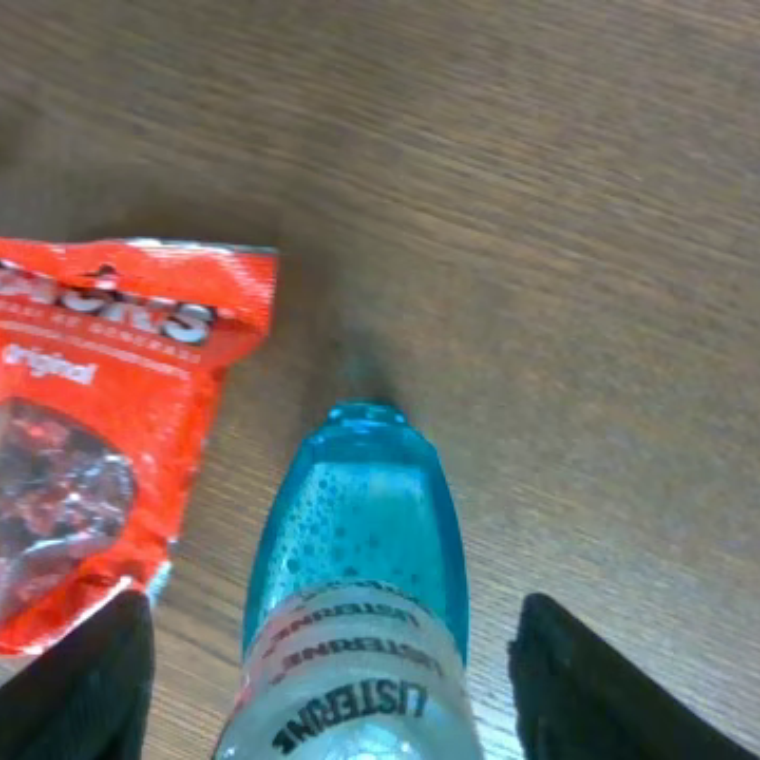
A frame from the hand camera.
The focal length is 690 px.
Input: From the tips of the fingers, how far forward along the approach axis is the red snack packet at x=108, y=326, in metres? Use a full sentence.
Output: In the gripper's forward direction, the gap from the tips to the red snack packet at x=108, y=326 measures 0.139 metres.
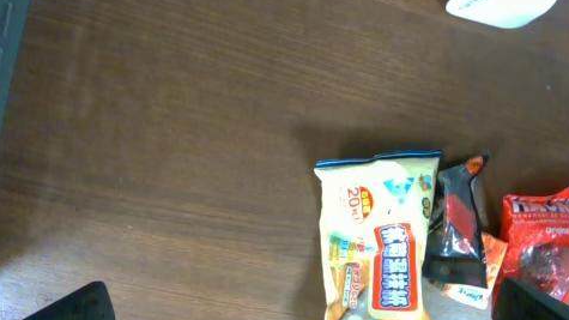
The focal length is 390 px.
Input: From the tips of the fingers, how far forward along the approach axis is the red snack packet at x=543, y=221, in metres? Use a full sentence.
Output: In the gripper's forward direction, the gap from the tips to the red snack packet at x=543, y=221 measures 0.264 metres.
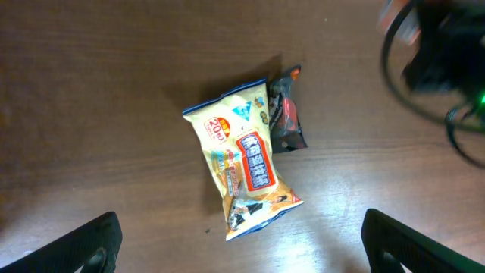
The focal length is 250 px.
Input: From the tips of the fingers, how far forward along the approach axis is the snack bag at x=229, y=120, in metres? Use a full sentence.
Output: In the gripper's forward direction, the gap from the tips to the snack bag at x=229, y=120 measures 0.262 metres.
